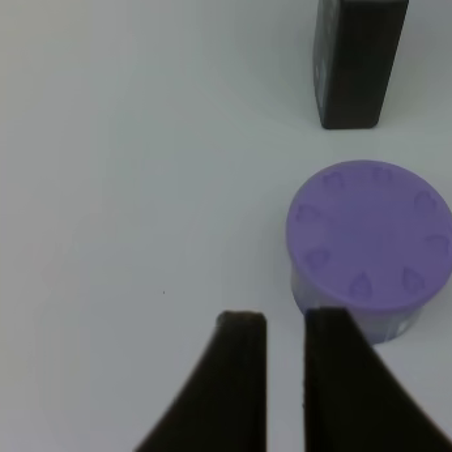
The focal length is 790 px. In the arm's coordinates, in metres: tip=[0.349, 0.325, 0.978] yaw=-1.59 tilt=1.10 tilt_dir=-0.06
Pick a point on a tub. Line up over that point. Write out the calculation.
Tub: at (372, 241)
Spot straight below the gripper: below the image
Error right in the image ≈ 0.058 m
Error up in the image ≈ 0.134 m
Image right, in the arm's axes = (cos(yaw), sin(yaw)) = (cos(-1.59), sin(-1.59)) = (-0.019, -1.000)
Image up, in the arm's axes = (-sin(yaw), cos(yaw)) = (1.000, -0.019)
Move = error right × image right + error up × image up = 0.058 × (-0.019, -1.000) + 0.134 × (1.000, -0.019) = (0.133, -0.061) m
Target = tip + move = (0.349, 0.325) + (0.133, -0.061) = (0.482, 0.264) m
Length of the move = √(0.133² + (-0.061)²) = 0.146 m
Lined up before the move (within 0.02 m)? 0.146 ≥ 0.02, so no
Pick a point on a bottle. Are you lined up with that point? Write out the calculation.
Bottle: at (361, 41)
Spot straight below the gripper: below the image
Error right in the image ≈ 0.057 m
Error up in the image ≈ 0.230 m
Image right, in the arm's axes = (cos(yaw), sin(yaw)) = (cos(-1.59), sin(-1.59)) = (-0.019, -1.000)
Image up, in the arm's axes = (-sin(yaw), cos(yaw)) = (1.000, -0.019)
Move = error right × image right + error up × image up = 0.057 × (-0.019, -1.000) + 0.230 × (1.000, -0.019) = (0.229, -0.061) m
Target = tip + move = (0.349, 0.325) + (0.229, -0.061) = (0.578, 0.264) m
Length of the move = √(0.229² + (-0.061)²) = 0.237 m
Lined up (within 0.02 m)? 0.237 ≥ 0.02, so no
